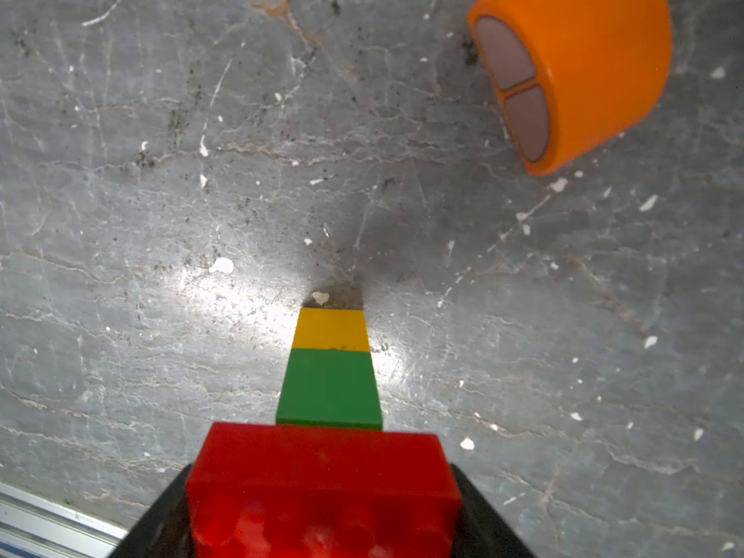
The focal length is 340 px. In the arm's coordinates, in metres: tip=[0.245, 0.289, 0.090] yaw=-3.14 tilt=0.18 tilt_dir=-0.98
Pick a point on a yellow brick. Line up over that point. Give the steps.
Yellow brick: pixel (327, 330)
Going straight down, the gripper lands at: (326, 480)
Gap right in the image: about -0.006 m
Gap up in the image: about 0.016 m
Image right, in the arm's axes = (cos(yaw), sin(yaw)) = (cos(-3.14), sin(-3.14)) = (-1.000, -0.002)
Image up, in the arm's axes = (-sin(yaw), cos(yaw)) = (0.002, -1.000)
Move = gap right * image right + gap up * image up = -0.006 * (-1.000, -0.002) + 0.016 * (0.002, -1.000) = (0.006, -0.016) m
Target = tip + move = (0.245, 0.289) + (0.006, -0.016) = (0.251, 0.273) m
Length of the move = sqrt(0.006^2 + (-0.016)^2) = 0.017 m
Already lined up (within 0.02 m)? 0.017 < 0.02, so yes
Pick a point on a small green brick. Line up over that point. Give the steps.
Small green brick: pixel (330, 392)
Going straight down, the gripper lands at: (326, 480)
Gap right in the image: about -0.001 m
Gap up in the image: about 0.012 m
Image right, in the arm's axes = (cos(yaw), sin(yaw)) = (cos(-3.14), sin(-3.14)) = (-1.000, -0.002)
Image up, in the arm's axes = (-sin(yaw), cos(yaw)) = (0.002, -1.000)
Move = gap right * image right + gap up * image up = -0.001 * (-1.000, -0.002) + 0.012 * (0.002, -1.000) = (0.001, -0.012) m
Target = tip + move = (0.245, 0.289) + (0.001, -0.012) = (0.246, 0.277) m
Length of the move = sqrt(0.001^2 + (-0.012)^2) = 0.012 m
Already lined up (within 0.02 m)? 0.012 < 0.02, so yes
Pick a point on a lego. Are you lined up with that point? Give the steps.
Lego: pixel (317, 505)
Going straight down, the gripper lands at: (326, 480)
Gap right in the image: about -0.001 m
Gap up in the image: about 0.009 m, ignoring height (the point only appears below the landing spot because of the viewpoint)
Image right, in the arm's axes = (cos(yaw), sin(yaw)) = (cos(-3.14), sin(-3.14)) = (-1.000, -0.002)
Image up, in the arm's axes = (-sin(yaw), cos(yaw)) = (0.002, -1.000)
Move = gap right * image right + gap up * image up = -0.001 * (-1.000, -0.002) + 0.009 * (0.002, -1.000) = (0.001, -0.009) m
Target = tip + move = (0.245, 0.289) + (0.001, -0.009) = (0.246, 0.280) m
Length of the move = sqrt(0.001^2 + (-0.009)^2) = 0.009 m
Lined up (within 0.02 m)? 0.009 < 0.02, so yes
